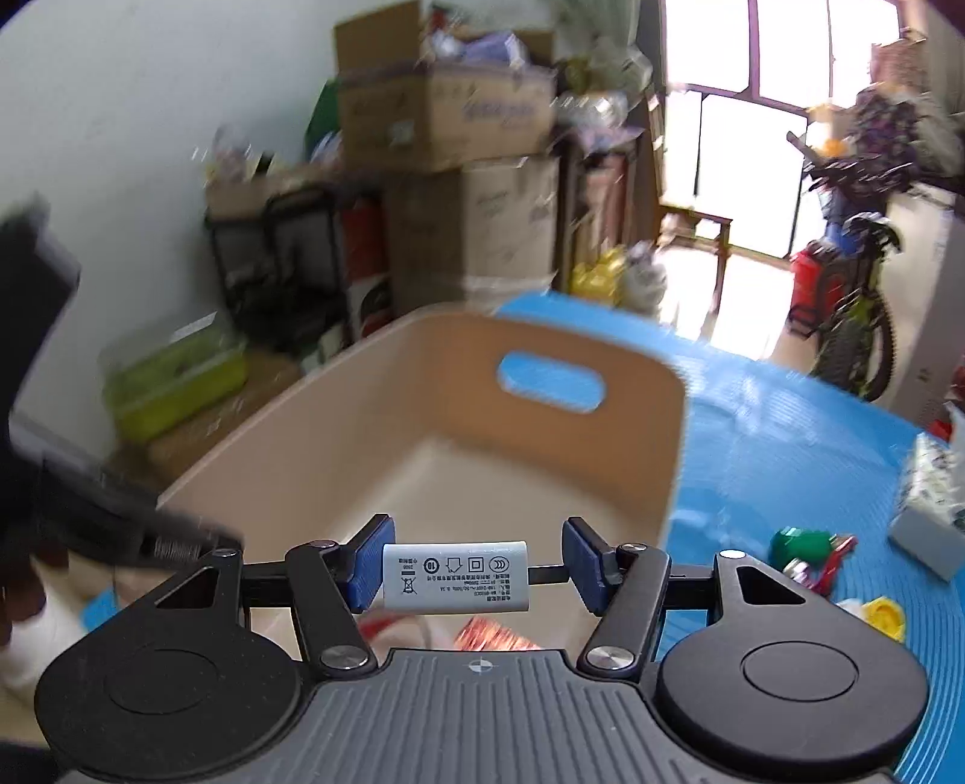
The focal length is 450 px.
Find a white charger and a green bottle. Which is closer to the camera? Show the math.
White charger: at (456, 576), depth ≈ 11.7 cm
Green bottle: at (803, 543), depth ≈ 25.7 cm
Depths: 11.7 < 25.7
Closer to the camera: white charger
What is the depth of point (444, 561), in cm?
11.8
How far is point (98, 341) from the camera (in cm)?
81.4
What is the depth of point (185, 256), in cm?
93.1
